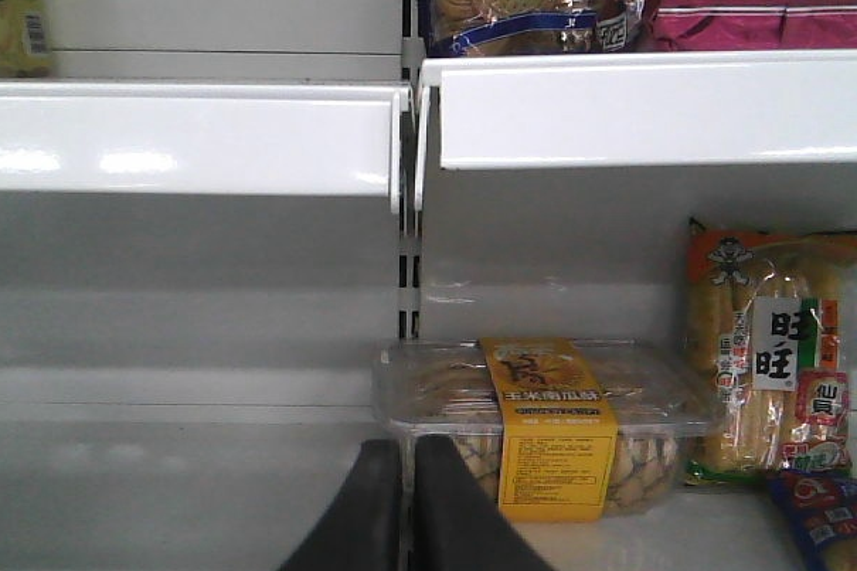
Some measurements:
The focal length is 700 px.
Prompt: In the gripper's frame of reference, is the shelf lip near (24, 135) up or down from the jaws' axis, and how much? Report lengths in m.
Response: up 0.046

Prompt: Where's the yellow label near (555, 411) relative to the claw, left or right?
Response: right

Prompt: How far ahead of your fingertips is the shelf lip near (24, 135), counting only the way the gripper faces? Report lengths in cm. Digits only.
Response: 11.6

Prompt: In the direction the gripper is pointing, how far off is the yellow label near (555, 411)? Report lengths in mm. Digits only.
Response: 306

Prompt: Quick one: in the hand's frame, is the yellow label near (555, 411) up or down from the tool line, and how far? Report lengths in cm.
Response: down 15.6

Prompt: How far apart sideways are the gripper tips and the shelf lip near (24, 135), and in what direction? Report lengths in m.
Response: left 0.112

